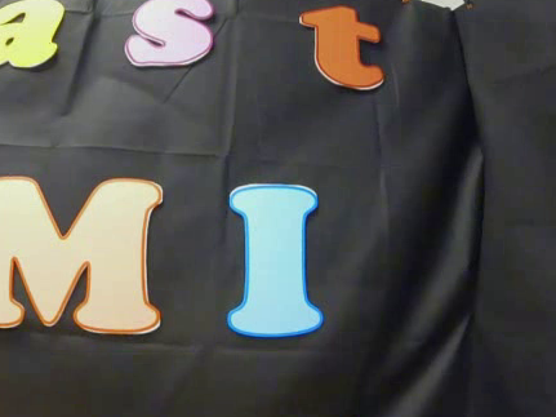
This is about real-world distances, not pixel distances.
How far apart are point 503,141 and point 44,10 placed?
1115mm

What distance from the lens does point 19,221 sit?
0.624 m

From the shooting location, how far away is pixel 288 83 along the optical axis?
2.767ft

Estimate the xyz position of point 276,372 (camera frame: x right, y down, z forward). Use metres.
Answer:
(0.002, 0.327, 0.676)

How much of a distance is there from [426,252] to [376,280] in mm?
148

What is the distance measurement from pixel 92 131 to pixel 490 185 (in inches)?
33.64

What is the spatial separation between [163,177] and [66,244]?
22.2 centimetres

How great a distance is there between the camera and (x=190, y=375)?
640 millimetres

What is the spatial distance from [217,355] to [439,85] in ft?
2.803

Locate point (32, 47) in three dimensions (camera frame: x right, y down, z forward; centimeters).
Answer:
(-52.2, -42.3, 73.2)

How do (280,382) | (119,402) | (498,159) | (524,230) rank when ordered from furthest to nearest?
(498,159), (524,230), (280,382), (119,402)

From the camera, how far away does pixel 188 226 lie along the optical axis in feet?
2.350

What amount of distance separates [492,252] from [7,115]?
41.86 inches

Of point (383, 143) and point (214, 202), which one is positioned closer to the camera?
point (214, 202)

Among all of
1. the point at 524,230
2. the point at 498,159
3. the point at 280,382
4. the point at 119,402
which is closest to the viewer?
the point at 119,402

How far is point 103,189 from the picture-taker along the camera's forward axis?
27.17 inches

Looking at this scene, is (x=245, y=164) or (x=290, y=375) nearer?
(x=290, y=375)

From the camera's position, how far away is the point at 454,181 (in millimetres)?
888

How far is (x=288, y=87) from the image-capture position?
841mm

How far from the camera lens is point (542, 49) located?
2.433 feet

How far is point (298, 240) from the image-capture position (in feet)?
2.457

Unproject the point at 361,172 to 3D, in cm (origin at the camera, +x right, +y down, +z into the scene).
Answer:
(17.0, -8.4, 82.0)
